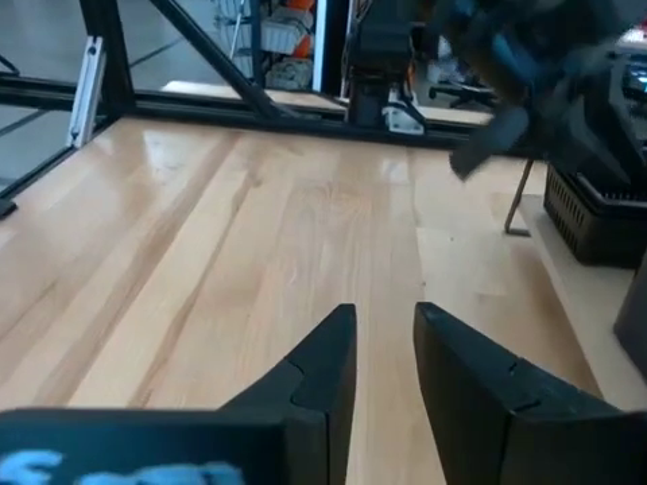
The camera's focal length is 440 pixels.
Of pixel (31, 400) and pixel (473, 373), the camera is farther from pixel (31, 400).
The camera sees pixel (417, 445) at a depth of 26 cm.
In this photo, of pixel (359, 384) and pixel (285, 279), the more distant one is pixel (285, 279).
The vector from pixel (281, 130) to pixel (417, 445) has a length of 48 cm.
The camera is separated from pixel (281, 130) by 63 cm.
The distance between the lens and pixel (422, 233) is 45 cm.
